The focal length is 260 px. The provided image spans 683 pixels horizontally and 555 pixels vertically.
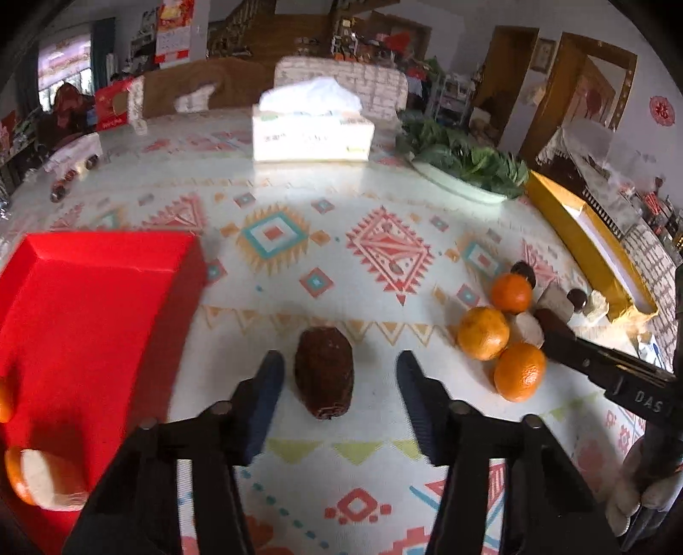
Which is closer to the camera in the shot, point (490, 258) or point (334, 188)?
point (490, 258)

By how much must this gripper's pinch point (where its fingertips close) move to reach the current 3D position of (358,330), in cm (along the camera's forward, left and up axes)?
(2.1, -1.1, 1.0)

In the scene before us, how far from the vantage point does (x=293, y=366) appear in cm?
13.2

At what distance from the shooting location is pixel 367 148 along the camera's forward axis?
0.284m

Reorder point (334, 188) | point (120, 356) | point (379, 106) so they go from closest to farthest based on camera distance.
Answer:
point (120, 356) < point (334, 188) < point (379, 106)

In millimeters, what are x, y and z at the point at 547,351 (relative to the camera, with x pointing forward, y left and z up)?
(137, -144, -44)

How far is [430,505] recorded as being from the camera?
91 millimetres

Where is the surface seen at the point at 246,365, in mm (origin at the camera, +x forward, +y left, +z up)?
(127, 49, -41)

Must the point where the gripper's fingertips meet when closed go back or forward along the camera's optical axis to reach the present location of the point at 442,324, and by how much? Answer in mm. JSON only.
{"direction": "forward", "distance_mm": 33}

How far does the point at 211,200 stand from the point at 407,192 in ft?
0.665

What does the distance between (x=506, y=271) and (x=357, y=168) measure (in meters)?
0.200

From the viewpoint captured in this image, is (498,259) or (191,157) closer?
(498,259)

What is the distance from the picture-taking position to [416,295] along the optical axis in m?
0.176

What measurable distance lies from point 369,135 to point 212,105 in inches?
24.22

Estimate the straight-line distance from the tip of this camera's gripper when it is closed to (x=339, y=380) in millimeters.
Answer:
22

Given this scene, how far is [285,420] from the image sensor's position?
4.45 inches

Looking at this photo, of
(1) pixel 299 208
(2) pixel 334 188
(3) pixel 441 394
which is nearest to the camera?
(3) pixel 441 394

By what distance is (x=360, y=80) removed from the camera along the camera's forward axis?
23.79 inches

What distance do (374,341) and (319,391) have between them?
53 mm

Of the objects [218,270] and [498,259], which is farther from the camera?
[498,259]

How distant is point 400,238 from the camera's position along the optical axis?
0.701 feet

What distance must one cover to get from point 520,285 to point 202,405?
21.3cm

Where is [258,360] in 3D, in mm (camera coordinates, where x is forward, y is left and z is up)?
(131, 44, -38)

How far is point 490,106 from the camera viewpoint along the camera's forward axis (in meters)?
2.442

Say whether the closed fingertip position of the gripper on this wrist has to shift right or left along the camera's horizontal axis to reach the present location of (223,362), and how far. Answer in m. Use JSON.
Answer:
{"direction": "left", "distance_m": 0.062}

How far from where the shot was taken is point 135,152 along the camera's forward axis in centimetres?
28.2

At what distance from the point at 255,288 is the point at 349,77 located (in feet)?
2.509
